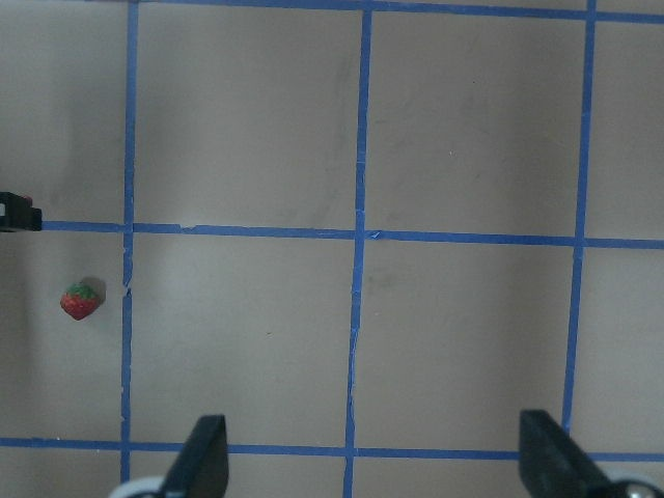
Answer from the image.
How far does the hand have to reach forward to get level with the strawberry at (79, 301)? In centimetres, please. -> ~31.6 cm.
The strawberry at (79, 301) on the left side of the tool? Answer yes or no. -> Yes.
